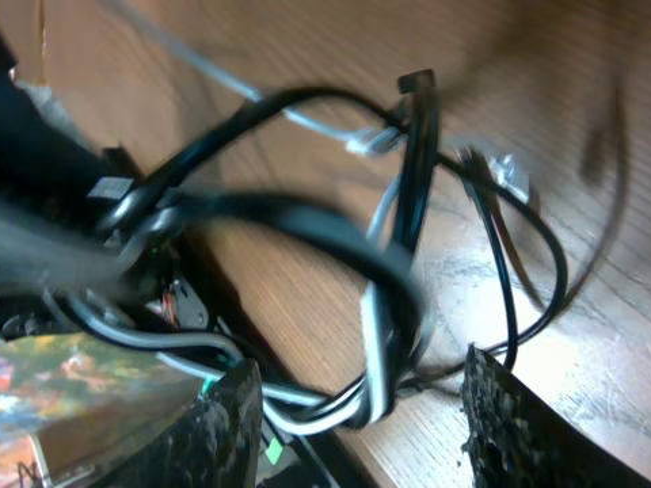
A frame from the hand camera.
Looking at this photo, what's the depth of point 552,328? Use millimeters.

About 202 millimeters.

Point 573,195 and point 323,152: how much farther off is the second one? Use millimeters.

Roughly 114 millimeters farther from the camera.

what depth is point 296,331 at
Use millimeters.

Its depth is about 350 millimeters.

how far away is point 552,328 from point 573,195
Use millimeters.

I get 63 millimeters.

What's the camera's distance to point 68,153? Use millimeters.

The depth is 99 millimeters.

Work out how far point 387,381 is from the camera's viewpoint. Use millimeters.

Roughly 109 millimeters from the viewpoint.

